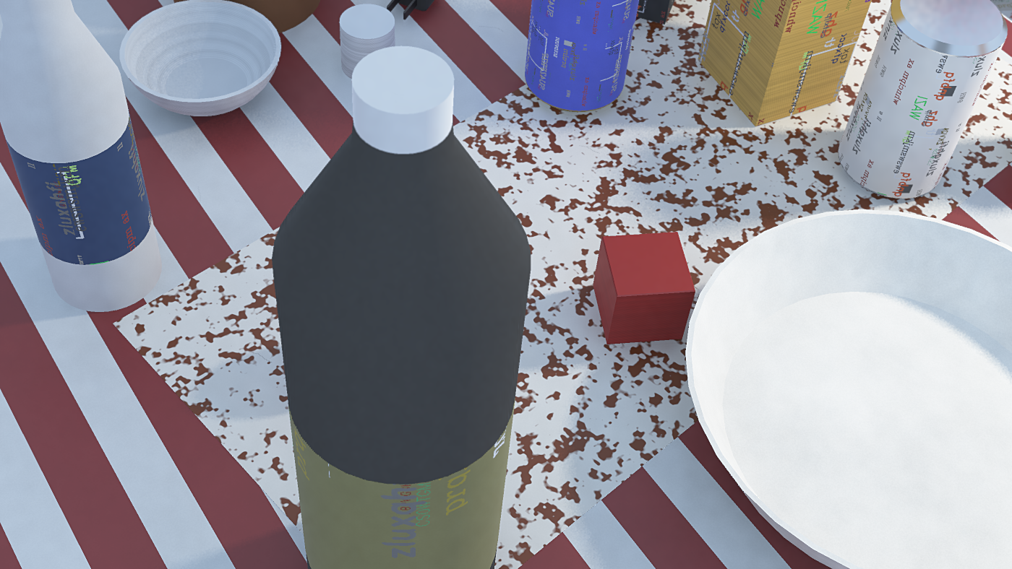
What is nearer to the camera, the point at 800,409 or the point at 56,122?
the point at 56,122

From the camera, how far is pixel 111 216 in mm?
652

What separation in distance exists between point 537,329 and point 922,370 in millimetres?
214

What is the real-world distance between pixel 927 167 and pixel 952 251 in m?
0.071

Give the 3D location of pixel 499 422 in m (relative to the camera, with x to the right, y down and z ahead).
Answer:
(-0.002, 0.051, 0.472)

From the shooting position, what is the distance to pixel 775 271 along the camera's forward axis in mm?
719

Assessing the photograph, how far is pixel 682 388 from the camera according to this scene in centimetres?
69.3

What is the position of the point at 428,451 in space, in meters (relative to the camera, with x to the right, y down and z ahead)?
(-0.028, 0.059, 0.452)

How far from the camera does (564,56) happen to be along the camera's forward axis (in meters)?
0.791

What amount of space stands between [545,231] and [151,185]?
23.8 cm

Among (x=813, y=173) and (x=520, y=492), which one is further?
(x=813, y=173)

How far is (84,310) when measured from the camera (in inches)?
27.61

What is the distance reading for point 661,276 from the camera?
68.7cm

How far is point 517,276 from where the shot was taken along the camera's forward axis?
0.424 m

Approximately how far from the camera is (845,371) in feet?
2.305

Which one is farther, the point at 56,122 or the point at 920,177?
the point at 920,177

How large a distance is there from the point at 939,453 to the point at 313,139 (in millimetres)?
412
